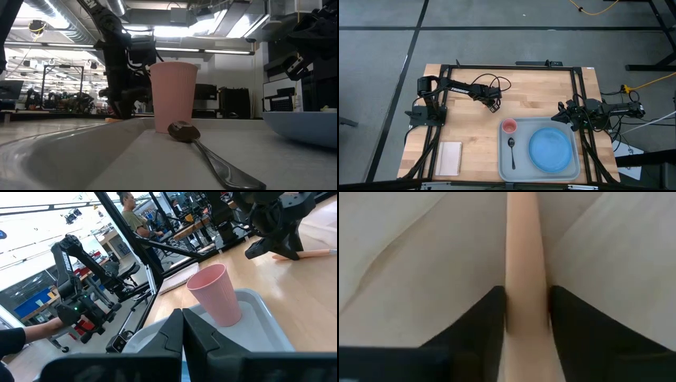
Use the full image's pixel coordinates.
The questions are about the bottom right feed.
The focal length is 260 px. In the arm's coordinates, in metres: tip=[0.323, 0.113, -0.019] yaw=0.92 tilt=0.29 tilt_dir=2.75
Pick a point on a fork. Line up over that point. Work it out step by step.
Fork: pixel (522, 252)
Spot straight below the gripper: (526, 300)
Gap right in the image ≈ -0.002 m
Gap up in the image ≈ 0.021 m
Image right, in the arm's axes = (cos(yaw), sin(yaw)) = (cos(0.92), sin(0.92)) = (0.606, 0.796)
Image up, in the arm's axes = (-sin(yaw), cos(yaw)) = (-0.796, 0.606)
Move = gap right × image right + gap up × image up = -0.002 × (0.606, 0.796) + 0.021 × (-0.796, 0.606) = (-0.018, 0.011) m
New position = tip + move = (0.323, 0.113) + (-0.018, 0.011) = (0.305, 0.124) m
Length of the move = √((-0.018)² + 0.011²) = 0.021 m
Lined up before moving (within 0.02 m)? 0.021 ≥ 0.02, so no
